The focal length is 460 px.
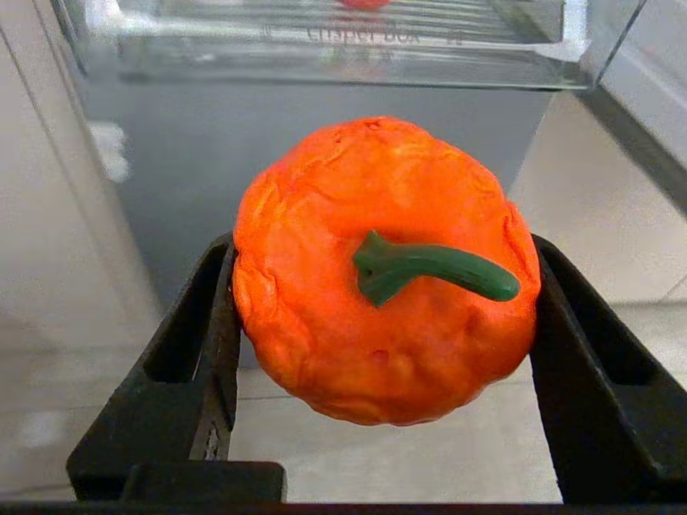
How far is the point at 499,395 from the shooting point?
3.598ft

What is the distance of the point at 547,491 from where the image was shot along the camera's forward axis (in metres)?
0.979

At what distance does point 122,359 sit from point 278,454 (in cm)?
46.0

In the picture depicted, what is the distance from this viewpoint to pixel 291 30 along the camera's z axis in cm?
41.0

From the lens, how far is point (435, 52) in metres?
0.448

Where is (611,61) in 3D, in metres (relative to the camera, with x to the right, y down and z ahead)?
(0.260, -0.190, 0.444)

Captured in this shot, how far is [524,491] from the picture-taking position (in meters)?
0.983

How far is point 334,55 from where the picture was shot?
0.427 meters

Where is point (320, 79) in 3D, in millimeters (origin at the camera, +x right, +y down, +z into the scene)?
(-22, -167, 431)

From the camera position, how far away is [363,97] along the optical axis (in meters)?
0.627

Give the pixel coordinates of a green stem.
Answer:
(384, 272)

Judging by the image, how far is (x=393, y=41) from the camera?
0.437 meters

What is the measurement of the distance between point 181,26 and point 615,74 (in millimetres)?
401
